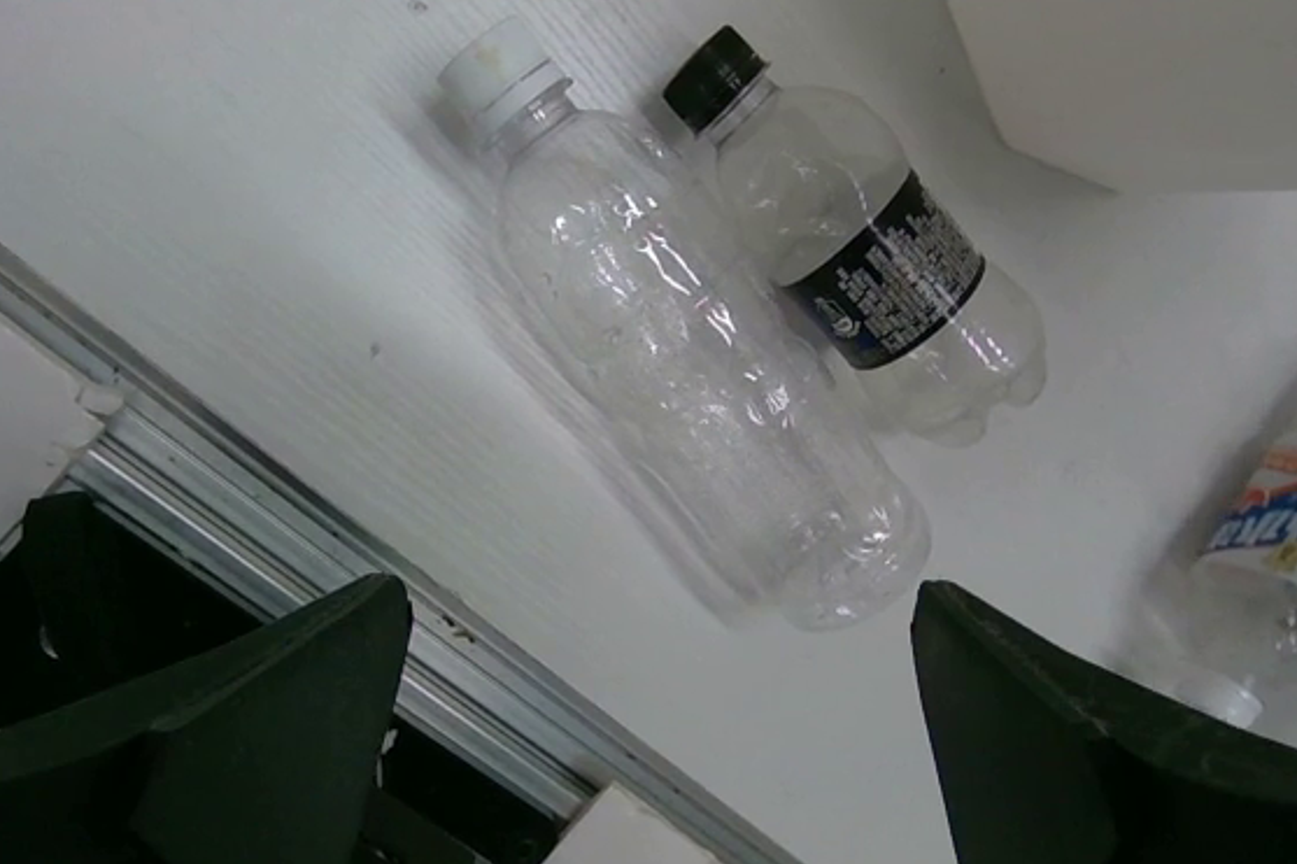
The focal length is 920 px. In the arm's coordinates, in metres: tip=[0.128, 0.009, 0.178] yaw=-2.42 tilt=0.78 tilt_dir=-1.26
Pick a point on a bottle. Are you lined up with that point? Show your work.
Bottle: at (841, 224)
Where the gripper would land if it went straight down: (487, 456)
Offset right in the image ≈ 0.100 m
Offset up in the image ≈ 0.074 m
Image right, in the arm's axes = (cos(yaw), sin(yaw)) = (cos(-2.42), sin(-2.42)) = (-0.751, -0.661)
Image up, in the arm's axes = (-sin(yaw), cos(yaw)) = (0.661, -0.751)
Move = offset right · image right + offset up · image up = 0.100 · (-0.751, -0.661) + 0.074 · (0.661, -0.751) = (-0.026, -0.122) m
Goal = tip + move = (0.128, 0.009) + (-0.026, -0.122) = (0.102, -0.113) m
Length of the move = √((-0.026)² + (-0.122)²) = 0.125 m
Lined up (within 0.02 m)? 0.125 ≥ 0.02, so no
